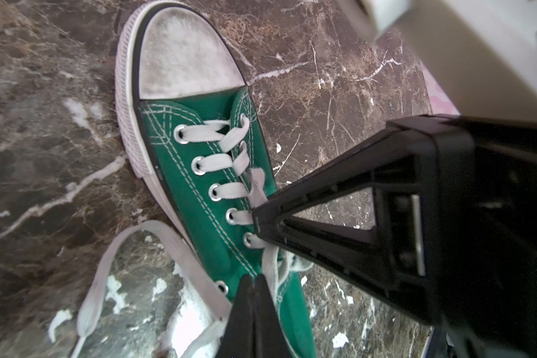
| the scuffed white toe cap located at <186, 60> measured width | 51 mm |
